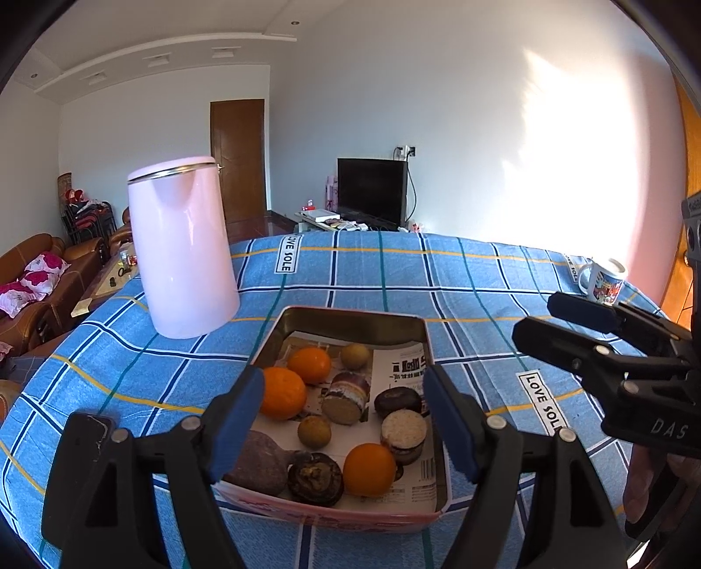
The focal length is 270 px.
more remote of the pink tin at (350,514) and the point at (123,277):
The point at (123,277).
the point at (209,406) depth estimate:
7.9 centimeters.
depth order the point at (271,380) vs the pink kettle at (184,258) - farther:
The pink kettle at (184,258).
